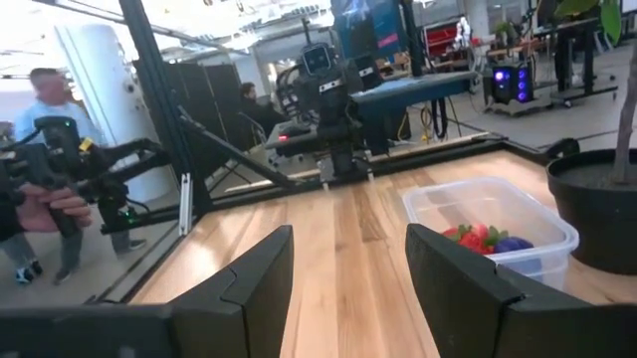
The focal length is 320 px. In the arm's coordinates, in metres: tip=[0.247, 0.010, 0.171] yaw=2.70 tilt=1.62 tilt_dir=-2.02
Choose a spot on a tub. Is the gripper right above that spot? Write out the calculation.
Tub: at (450, 207)
Going straight down, the gripper lands: below the picture
Offset right in the picture ≈ 0.135 m
Offset up in the picture ≈ 0.288 m
Picture right, in the arm's axes = (cos(yaw), sin(yaw)) = (cos(2.70), sin(2.70)) = (-0.904, 0.427)
Picture up, in the arm's axes = (-sin(yaw), cos(yaw)) = (-0.427, -0.904)
Move = offset right × picture right + offset up × picture up = 0.135 × (-0.904, 0.427) + 0.288 × (-0.427, -0.904) = (-0.245, -0.203) m
Goal = tip + move = (0.247, 0.010) + (-0.245, -0.203) = (0.002, -0.193) m
Length of the move = √((-0.245)² + (-0.203)²) = 0.318 m
Lined up (within 0.02 m)? 0.318 ≥ 0.02, so no
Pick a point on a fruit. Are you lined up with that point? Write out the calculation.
Fruit: at (483, 235)
Going straight down, the gripper lands: below the picture
Offset right in the picture ≈ 0.151 m
Offset up in the picture ≈ 0.234 m
Picture right, in the arm's axes = (cos(yaw), sin(yaw)) = (cos(2.70), sin(2.70)) = (-0.904, 0.427)
Picture up, in the arm's axes = (-sin(yaw), cos(yaw)) = (-0.427, -0.904)
Move = offset right × picture right + offset up × picture up = 0.151 × (-0.904, 0.427) + 0.234 × (-0.427, -0.904) = (-0.236, -0.147) m
Goal = tip + move = (0.247, 0.010) + (-0.236, -0.147) = (0.011, -0.137) m
Length of the move = √((-0.236)² + (-0.147)²) = 0.278 m
Lined up (within 0.02 m)? 0.278 ≥ 0.02, so no
